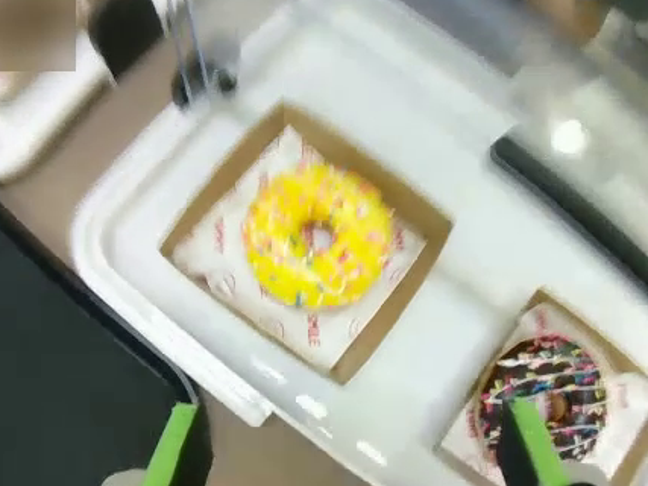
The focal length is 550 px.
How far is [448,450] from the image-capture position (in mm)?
326

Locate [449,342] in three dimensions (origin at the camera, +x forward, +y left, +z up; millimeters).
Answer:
(361, -85, -67)

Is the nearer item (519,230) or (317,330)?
(317,330)

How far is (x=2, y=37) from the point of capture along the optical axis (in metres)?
0.349

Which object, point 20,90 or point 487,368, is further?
point 20,90

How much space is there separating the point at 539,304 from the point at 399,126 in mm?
163

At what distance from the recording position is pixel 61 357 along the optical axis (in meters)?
0.338

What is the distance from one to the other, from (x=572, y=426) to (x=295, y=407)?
180 mm

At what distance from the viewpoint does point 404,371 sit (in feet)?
1.157

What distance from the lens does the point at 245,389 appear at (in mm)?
322

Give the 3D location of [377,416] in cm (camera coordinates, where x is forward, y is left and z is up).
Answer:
(34.3, -3.4, -11.3)

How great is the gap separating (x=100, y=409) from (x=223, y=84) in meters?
0.229

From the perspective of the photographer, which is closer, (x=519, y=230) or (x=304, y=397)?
(x=304, y=397)

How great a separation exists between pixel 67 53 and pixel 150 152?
0.117 meters

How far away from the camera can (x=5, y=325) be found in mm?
340

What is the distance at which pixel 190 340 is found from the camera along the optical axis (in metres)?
0.327

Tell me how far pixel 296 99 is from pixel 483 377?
235 mm

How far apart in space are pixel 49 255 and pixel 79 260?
34 mm

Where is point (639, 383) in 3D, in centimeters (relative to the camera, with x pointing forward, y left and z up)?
(33.9, -22.6, -10.1)

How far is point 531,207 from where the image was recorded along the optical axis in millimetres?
390

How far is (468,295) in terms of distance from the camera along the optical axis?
0.370 metres
